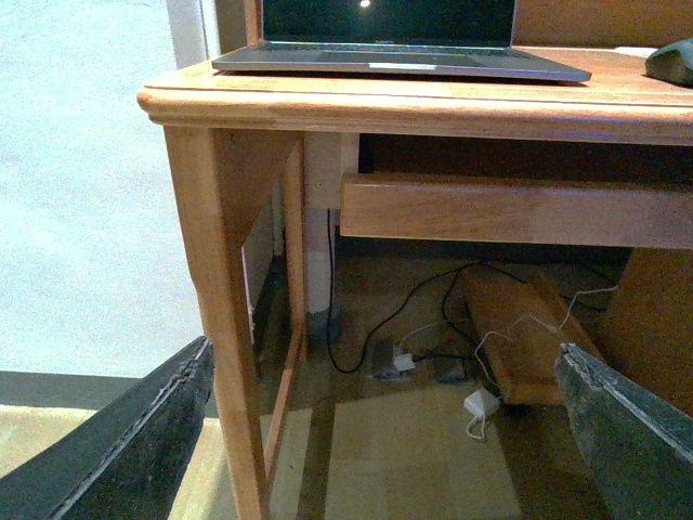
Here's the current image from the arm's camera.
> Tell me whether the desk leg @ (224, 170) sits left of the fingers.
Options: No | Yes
Yes
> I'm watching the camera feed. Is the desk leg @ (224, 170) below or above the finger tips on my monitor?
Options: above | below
above
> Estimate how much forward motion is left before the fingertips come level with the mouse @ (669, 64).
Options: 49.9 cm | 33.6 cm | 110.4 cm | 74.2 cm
33.6 cm
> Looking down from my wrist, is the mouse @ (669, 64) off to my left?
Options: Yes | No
No
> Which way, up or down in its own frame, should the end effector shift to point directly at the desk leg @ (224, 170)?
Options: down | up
down
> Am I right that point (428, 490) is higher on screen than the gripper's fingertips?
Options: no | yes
no
